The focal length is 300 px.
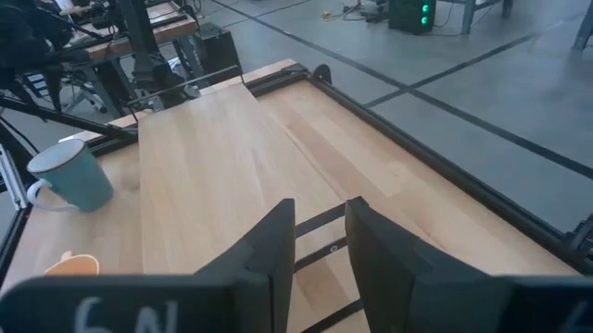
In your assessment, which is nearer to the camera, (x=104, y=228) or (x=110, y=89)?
(x=104, y=228)

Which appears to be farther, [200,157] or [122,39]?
[122,39]

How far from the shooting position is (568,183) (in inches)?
54.97

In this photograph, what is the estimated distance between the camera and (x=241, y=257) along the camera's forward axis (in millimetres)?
65

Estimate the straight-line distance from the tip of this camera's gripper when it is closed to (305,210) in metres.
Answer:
0.187

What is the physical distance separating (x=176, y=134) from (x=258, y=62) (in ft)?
9.189

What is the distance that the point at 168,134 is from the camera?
1.466 feet

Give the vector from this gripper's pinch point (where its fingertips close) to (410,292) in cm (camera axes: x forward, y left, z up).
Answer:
(-4.9, -1.2, -0.7)

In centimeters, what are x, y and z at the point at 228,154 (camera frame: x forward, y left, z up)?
(38.3, 8.7, 1.7)

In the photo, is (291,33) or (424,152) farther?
(291,33)

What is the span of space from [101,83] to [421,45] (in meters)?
2.550

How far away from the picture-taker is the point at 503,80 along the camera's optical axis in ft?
6.953

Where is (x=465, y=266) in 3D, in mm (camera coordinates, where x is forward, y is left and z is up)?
(62, -35, -20)

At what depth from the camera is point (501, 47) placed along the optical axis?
247.7cm

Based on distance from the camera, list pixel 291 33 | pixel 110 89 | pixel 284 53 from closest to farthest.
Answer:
1. pixel 110 89
2. pixel 284 53
3. pixel 291 33

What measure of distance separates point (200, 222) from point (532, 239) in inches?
16.23

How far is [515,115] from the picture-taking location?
181.6 cm

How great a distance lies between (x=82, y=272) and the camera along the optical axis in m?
0.377

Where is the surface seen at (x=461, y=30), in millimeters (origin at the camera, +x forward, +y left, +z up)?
(2817, -1546, 1294)

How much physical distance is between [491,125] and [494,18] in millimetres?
1855

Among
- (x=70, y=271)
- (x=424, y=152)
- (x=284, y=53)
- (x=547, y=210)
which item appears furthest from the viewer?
(x=284, y=53)

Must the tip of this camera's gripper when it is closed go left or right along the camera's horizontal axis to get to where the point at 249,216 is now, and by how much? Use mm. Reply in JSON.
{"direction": "left", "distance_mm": 57}

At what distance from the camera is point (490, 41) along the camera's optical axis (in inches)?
102.05

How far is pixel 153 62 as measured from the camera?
655 millimetres

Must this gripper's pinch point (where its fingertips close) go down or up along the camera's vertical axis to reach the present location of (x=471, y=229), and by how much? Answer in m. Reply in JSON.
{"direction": "down", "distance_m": 0.067}

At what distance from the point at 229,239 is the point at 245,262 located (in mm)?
230

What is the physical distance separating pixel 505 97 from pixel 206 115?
2.145 metres
